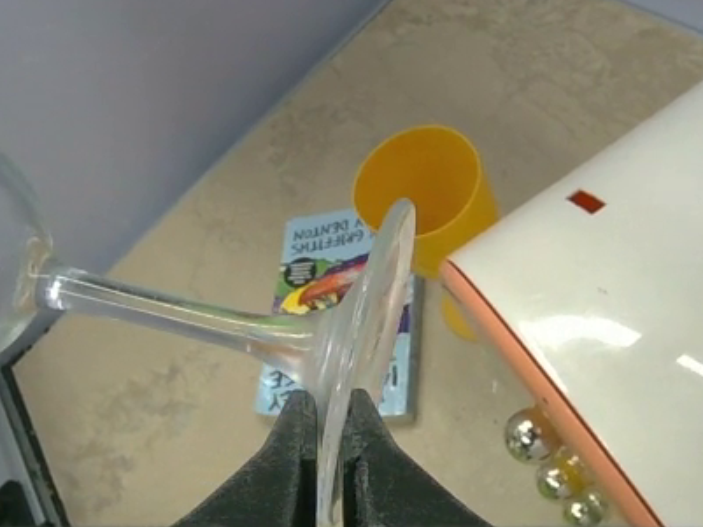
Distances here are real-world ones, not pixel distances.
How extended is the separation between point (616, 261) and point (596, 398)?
0.053 m

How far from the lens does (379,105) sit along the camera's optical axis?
0.718 m

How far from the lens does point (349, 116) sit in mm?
731

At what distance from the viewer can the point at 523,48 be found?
67.1 centimetres

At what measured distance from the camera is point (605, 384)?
0.231 metres

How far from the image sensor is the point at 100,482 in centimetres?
63.8

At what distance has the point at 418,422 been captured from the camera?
528mm

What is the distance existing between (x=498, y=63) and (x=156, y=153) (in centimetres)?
38.7

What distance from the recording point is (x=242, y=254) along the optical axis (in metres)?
0.700

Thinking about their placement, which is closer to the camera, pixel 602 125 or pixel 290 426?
pixel 290 426

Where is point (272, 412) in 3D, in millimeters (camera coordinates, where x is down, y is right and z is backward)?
(123, -65, -557)

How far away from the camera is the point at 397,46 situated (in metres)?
0.751

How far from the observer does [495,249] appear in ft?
0.959

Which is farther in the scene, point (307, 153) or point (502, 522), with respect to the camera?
point (307, 153)

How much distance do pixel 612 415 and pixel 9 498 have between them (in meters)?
0.636

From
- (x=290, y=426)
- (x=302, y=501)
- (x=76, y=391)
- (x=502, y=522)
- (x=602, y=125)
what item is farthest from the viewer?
(x=76, y=391)

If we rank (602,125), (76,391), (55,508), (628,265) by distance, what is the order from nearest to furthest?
(628,265), (602,125), (55,508), (76,391)

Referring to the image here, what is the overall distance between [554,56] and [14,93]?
0.513 metres

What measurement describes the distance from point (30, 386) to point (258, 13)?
48.5 centimetres

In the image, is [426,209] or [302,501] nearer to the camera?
[302,501]

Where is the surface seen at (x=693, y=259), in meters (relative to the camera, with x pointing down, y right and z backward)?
(-0.001, 0.118, -0.240)

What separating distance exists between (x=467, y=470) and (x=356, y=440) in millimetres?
412

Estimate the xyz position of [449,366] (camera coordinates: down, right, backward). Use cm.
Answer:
(8.2, 7.7, -54.1)
